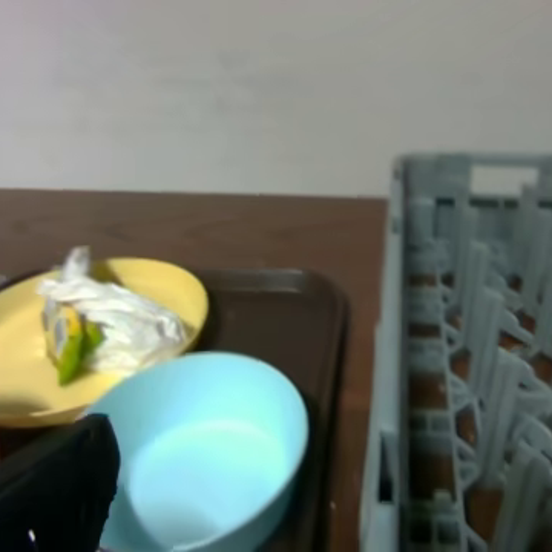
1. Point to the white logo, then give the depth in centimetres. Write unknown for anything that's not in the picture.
unknown
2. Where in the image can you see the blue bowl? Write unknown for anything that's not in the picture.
x=204, y=451
